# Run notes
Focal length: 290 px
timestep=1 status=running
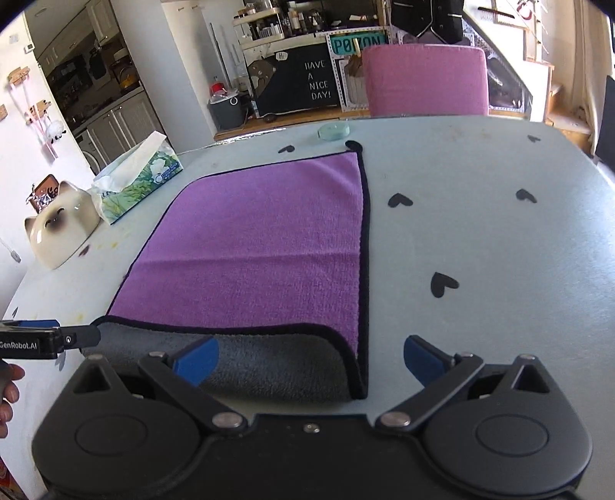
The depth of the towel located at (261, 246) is 0.28 metres.
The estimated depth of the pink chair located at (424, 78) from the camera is 1.27 metres.
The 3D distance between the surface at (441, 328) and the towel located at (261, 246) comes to 0.19 metres.
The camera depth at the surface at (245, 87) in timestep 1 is 1.93 metres.
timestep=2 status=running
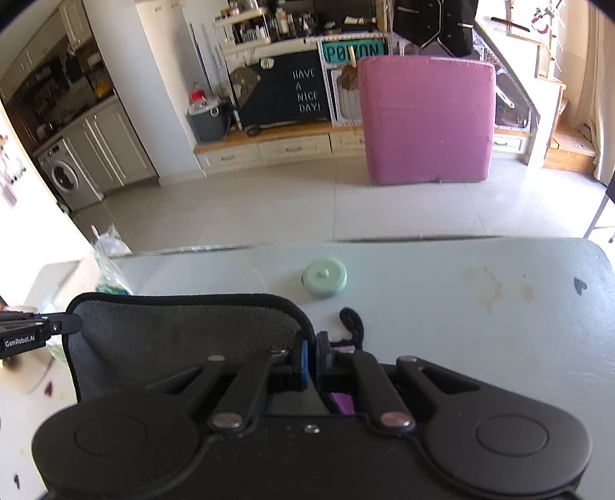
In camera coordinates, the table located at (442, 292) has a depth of 0.29 metres.
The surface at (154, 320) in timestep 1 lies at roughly 0.25 metres from the camera.
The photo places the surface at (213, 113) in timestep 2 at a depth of 1.67 metres.
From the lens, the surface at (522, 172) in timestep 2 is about 1.51 metres away.
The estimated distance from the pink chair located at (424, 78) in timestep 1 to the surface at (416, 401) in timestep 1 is 1.74 metres.
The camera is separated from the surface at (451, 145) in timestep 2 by 1.35 metres.
